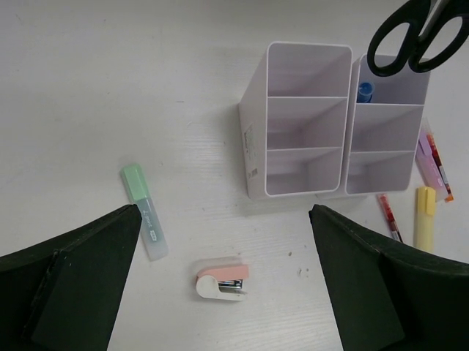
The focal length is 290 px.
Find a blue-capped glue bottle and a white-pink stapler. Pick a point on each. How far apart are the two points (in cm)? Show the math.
Blue-capped glue bottle: at (364, 91), depth ~ 31.1 cm
White-pink stapler: at (223, 280), depth ~ 33.8 cm
Offset across the image ~ 26.5 cm
Depth offset = 33.8 - 31.1 = 2.7 cm
Distance = sqrt(offset across the image**2 + depth offset**2) = sqrt(26.5**2 + 2.7**2) = 26.6 cm
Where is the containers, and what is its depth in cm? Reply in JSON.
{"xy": [253, 146], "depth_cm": 34.3}
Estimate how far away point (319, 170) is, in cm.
37.1
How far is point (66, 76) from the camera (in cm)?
35.7
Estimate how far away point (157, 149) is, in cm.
36.8
